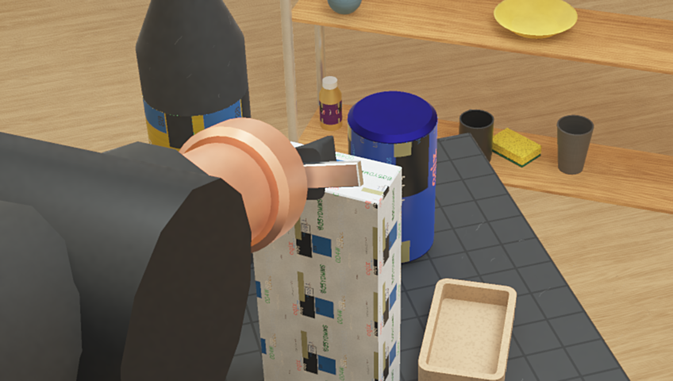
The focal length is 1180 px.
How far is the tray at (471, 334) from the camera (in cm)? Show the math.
Real span ~ 5.8 cm
Opposite edges: (426, 328), (509, 340)
Span in the image = sqrt((509 - 426)**2 + (340 - 328)**2) = 84 px
Depth = focal length * real span / span in the image = 1180 * 5.8 / 84 = 81.5 cm
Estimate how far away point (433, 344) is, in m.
0.840
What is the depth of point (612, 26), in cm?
216.4
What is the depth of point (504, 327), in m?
0.830
